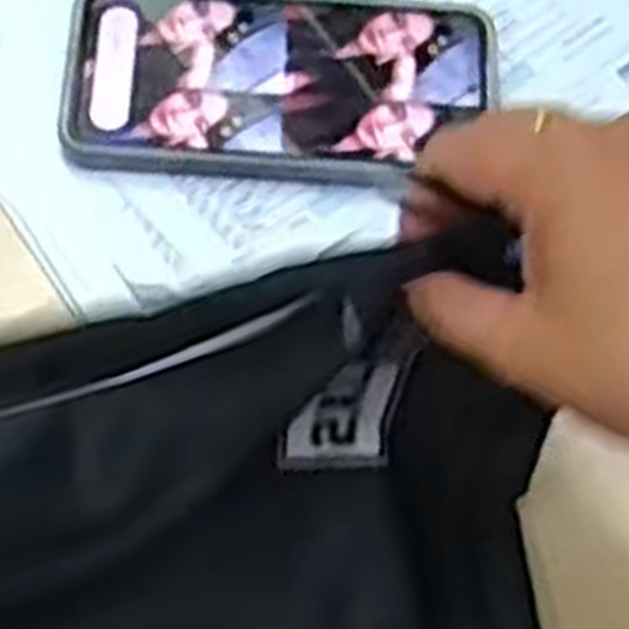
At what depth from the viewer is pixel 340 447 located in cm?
44.1

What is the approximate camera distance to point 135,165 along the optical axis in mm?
504

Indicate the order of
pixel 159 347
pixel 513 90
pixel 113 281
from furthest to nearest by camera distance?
pixel 513 90 > pixel 113 281 > pixel 159 347

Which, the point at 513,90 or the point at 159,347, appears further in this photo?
the point at 513,90

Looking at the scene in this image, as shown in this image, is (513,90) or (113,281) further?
(513,90)

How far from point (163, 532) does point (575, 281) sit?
0.578 feet

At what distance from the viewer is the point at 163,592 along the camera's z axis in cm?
42.6

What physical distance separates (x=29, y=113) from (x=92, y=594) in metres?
0.20

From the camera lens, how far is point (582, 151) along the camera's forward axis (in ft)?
1.08

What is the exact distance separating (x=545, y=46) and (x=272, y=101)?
0.382 feet

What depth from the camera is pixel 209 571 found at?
42.9 centimetres

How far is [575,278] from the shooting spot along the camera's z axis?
32.4cm

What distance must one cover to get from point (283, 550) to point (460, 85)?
20.2cm

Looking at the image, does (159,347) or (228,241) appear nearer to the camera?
(159,347)

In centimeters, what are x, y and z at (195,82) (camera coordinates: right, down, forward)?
(-4.6, -8.9, 51.7)

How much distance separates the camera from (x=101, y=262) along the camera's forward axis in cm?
48.7

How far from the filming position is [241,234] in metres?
0.49

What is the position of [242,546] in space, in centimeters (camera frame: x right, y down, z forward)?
(-2.4, 7.7, 43.2)

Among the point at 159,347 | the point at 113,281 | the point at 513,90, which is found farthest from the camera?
the point at 513,90

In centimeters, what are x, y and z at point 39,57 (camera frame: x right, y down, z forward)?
(-10.8, -10.0, 52.7)

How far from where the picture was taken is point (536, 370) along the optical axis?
1.095 feet

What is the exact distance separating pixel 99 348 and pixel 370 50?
0.20m

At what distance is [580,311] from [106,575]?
190mm
